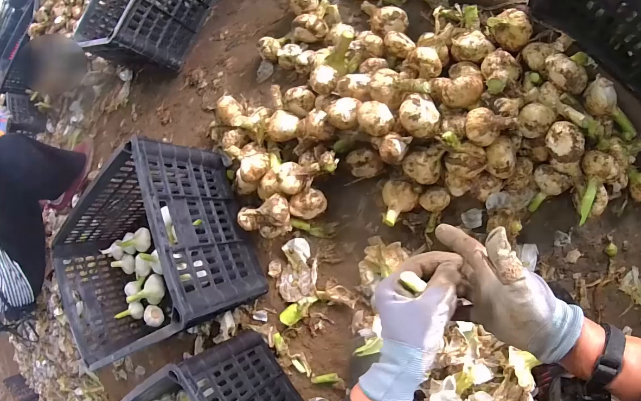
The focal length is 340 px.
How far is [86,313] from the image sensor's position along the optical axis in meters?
0.615

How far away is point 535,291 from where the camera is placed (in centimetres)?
22.8

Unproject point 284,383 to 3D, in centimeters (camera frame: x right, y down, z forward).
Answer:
(-8.2, 34.0, 56.7)

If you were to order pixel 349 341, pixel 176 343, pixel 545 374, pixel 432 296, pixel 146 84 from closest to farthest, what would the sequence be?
1. pixel 432 296
2. pixel 545 374
3. pixel 349 341
4. pixel 176 343
5. pixel 146 84

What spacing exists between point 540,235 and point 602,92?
0.251 metres

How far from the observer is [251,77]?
2.163 ft

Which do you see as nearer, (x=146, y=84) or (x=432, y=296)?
(x=432, y=296)

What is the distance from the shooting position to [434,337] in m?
0.266

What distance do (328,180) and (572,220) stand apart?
1.377 feet

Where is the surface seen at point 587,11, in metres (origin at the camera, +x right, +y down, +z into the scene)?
(0.335, -0.277, 0.290)

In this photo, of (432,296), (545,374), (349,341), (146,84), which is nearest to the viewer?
(432,296)

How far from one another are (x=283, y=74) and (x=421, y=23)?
0.906 feet

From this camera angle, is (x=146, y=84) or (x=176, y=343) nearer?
(x=176, y=343)

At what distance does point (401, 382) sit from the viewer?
0.863 feet

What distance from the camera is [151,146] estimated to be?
0.482m

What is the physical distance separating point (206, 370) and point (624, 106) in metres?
0.777

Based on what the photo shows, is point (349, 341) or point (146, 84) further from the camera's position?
point (146, 84)

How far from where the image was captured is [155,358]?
751 mm

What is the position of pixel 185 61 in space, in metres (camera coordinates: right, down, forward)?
(-0.339, -0.339, 0.722)

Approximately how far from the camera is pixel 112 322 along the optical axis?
0.669m

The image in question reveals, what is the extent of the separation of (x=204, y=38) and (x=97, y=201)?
1.438ft

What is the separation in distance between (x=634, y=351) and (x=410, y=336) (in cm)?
21.8

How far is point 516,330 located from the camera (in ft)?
0.812
